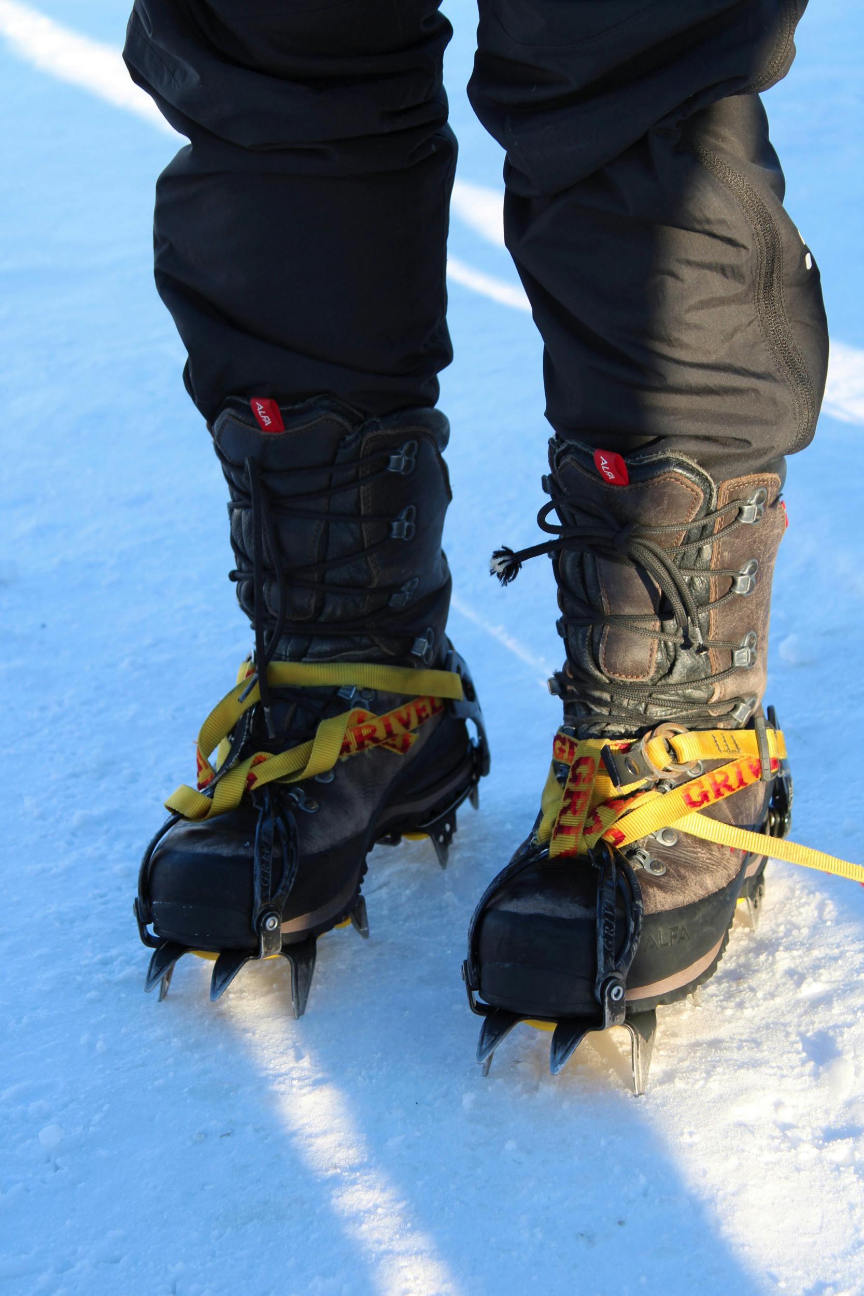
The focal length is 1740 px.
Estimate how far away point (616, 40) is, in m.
0.746
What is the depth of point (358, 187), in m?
0.890
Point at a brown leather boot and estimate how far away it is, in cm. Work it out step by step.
Pixel: (640, 752)
Edge pixels: (557, 1068), (692, 462)
Size in pixels = sqrt((692 - 557)^2 + (1068 - 462)^2) = 621 px
Real size: about 30.5 cm
Distance = focal length * real size / size in pixels = 1740 * 30.5 / 621 = 85.5 cm
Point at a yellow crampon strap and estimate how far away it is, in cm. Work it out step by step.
Pixel: (325, 735)
Edge pixels: (165, 802), (455, 673)
Size in pixels = sqrt((455 - 165)^2 + (802 - 673)^2) = 317 px
Real size: about 17.3 cm
Distance = focal length * real size / size in pixels = 1740 * 17.3 / 317 = 95.0 cm
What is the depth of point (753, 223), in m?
0.794
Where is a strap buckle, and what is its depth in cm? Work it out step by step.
Pixel: (641, 760)
Edge pixels: (609, 774), (688, 731)
Size in pixels = sqrt((688 - 609)^2 + (774 - 731)^2) = 90 px
Real size: about 4.4 cm
Distance = focal length * real size / size in pixels = 1740 * 4.4 / 90 = 85.1 cm
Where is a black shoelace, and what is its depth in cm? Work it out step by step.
Pixel: (644, 625)
Edge pixels: (561, 495), (709, 721)
Size in pixels = sqrt((709 - 561)^2 + (721 - 495)^2) = 270 px
Real size: about 13.3 cm
Distance = focal length * real size / size in pixels = 1740 * 13.3 / 270 = 85.7 cm
